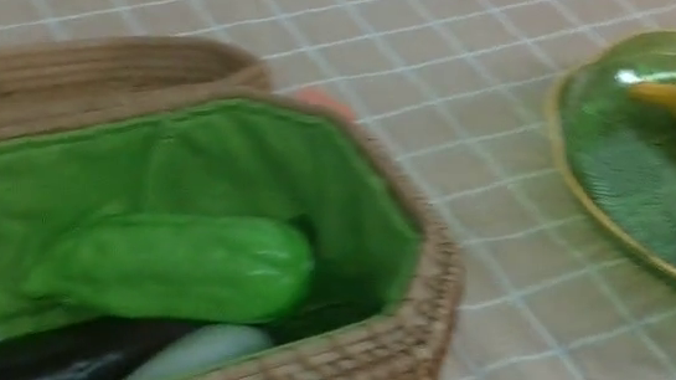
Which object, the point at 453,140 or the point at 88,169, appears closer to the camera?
the point at 88,169

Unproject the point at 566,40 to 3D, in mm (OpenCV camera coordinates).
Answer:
(163, -106, 814)

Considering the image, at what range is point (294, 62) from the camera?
0.755 meters

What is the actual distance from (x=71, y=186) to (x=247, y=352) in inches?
4.29

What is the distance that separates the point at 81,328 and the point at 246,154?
0.348ft

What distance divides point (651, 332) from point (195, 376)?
31.1 cm

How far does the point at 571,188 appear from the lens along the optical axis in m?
0.679

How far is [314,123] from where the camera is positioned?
47.8cm

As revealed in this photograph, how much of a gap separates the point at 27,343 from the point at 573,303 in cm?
29.7

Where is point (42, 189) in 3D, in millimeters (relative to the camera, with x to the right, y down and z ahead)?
(-124, 0, 471)

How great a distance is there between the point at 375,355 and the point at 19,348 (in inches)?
6.02

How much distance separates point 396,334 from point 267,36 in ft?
1.359

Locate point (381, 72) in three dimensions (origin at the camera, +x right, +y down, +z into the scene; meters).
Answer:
(0.029, -0.078, 0.758)

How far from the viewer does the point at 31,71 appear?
0.605m

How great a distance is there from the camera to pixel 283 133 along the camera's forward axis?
489mm

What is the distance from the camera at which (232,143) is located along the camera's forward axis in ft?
1.637

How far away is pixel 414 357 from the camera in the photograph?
0.399 metres

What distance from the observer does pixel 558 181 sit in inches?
27.08

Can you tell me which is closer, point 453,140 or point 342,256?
point 342,256

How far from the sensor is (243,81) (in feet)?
1.855

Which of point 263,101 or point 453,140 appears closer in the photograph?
point 263,101
